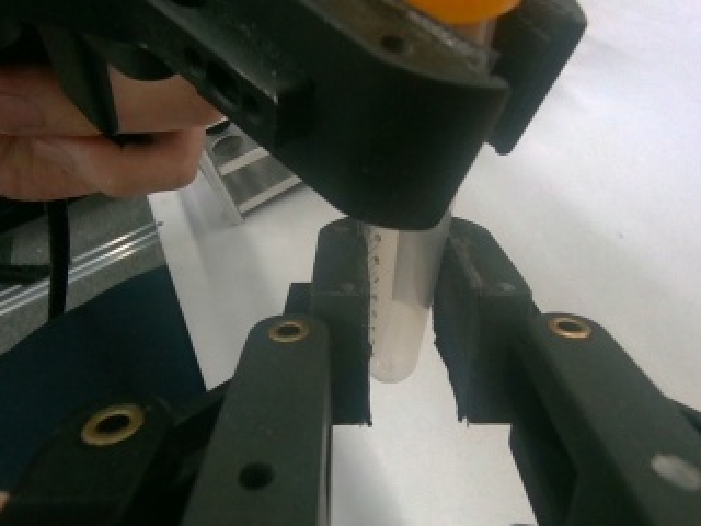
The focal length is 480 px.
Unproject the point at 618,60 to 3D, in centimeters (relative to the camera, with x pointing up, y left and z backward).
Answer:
(13.9, -18.4, -31.8)

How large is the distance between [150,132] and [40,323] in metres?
1.221

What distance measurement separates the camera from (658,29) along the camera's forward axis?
33.2cm

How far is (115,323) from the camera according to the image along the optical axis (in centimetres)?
31.2

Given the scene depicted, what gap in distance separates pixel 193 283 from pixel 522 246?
178mm

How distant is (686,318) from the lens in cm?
19.9

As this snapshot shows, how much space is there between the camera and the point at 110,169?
139mm

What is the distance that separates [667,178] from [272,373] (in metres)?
0.263

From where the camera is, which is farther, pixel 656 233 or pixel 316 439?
pixel 656 233

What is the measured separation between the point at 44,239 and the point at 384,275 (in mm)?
1455

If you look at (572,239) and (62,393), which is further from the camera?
(62,393)

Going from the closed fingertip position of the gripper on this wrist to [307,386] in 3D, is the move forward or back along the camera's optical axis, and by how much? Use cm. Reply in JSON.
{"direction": "back", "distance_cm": 5.1}

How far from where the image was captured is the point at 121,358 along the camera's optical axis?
11.41 inches

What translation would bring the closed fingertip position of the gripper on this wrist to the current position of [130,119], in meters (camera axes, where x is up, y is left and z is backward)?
(0.043, 0.069, -0.012)

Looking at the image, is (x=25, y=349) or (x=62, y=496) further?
(x=25, y=349)

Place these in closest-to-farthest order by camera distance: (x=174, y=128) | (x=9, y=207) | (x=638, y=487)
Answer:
1. (x=638, y=487)
2. (x=174, y=128)
3. (x=9, y=207)

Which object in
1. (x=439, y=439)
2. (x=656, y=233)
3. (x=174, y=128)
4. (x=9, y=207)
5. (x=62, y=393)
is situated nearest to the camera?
(x=174, y=128)

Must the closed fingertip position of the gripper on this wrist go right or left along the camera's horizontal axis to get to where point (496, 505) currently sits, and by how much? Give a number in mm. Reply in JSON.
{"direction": "right", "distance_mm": 41}

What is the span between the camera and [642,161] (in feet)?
0.848

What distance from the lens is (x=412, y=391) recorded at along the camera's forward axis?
0.204 metres

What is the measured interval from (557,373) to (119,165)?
0.422 feet

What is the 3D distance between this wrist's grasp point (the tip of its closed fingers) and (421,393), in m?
0.104

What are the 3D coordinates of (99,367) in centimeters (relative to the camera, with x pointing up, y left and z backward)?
(-6.2, 14.9, -28.8)

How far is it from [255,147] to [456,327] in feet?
0.681

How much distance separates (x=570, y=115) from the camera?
0.959 ft

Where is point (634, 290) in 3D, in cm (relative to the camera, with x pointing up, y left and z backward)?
(-1.2, -12.9, -21.2)

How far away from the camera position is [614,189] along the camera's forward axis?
0.250 m
